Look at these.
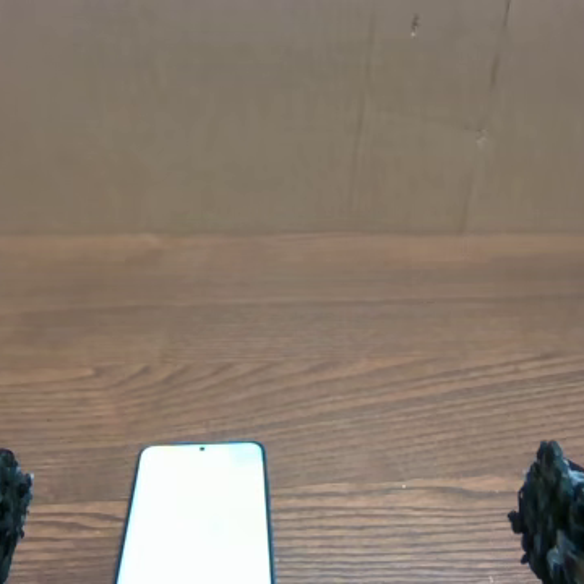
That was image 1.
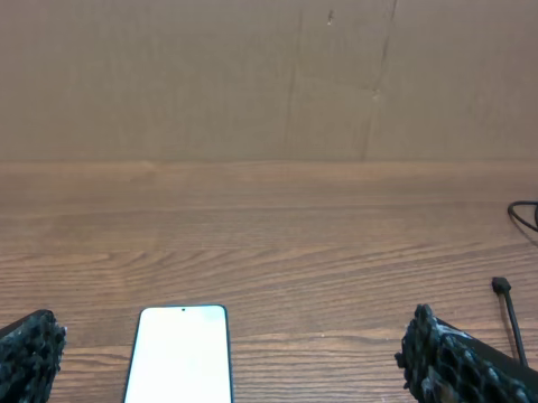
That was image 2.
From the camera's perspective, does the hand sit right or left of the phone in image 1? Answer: Right.
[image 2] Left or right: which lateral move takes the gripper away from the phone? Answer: Right.
